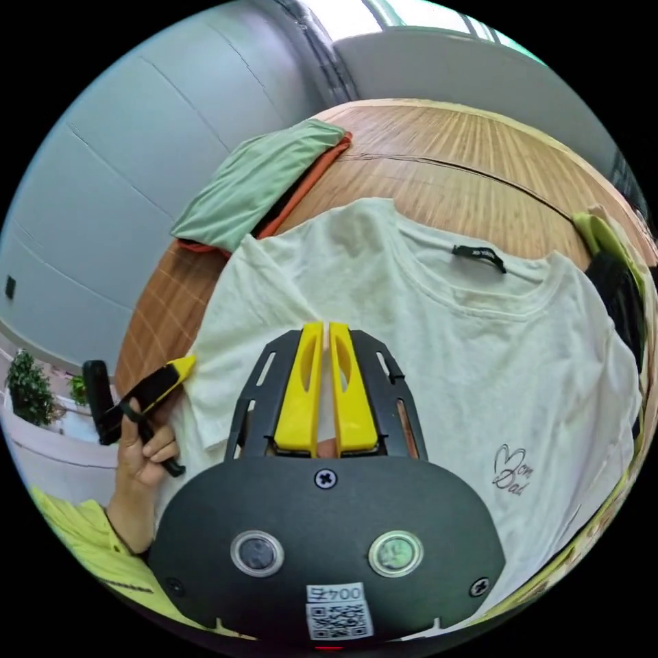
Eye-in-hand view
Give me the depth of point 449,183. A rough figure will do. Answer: approx. 7 in
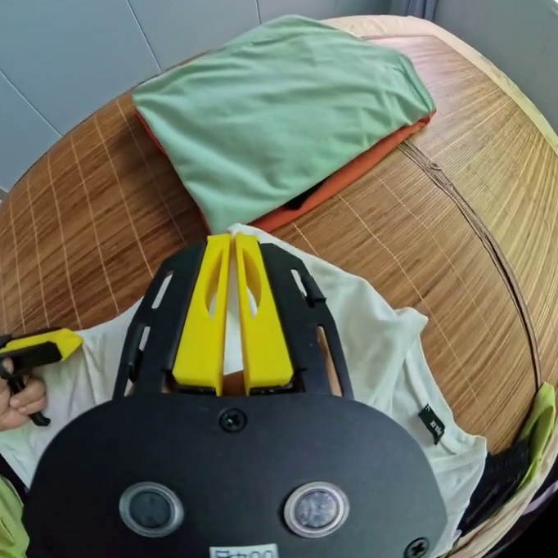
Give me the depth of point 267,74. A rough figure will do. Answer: approx. 8 in
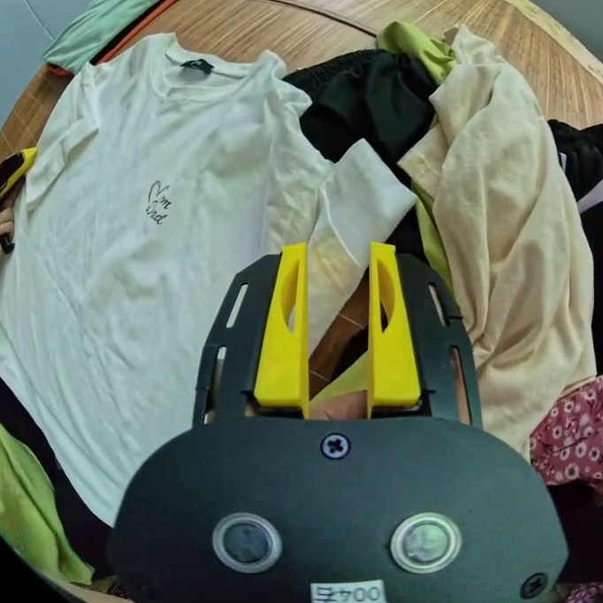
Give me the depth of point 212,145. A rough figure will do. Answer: approx. 8 in
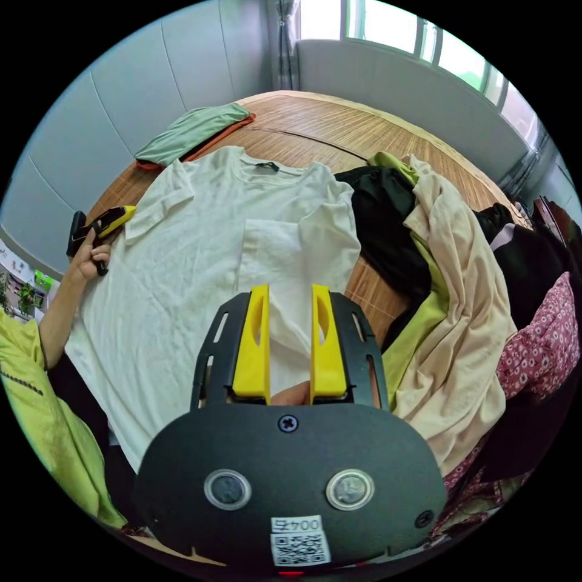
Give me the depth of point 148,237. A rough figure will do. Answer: approx. 10 in
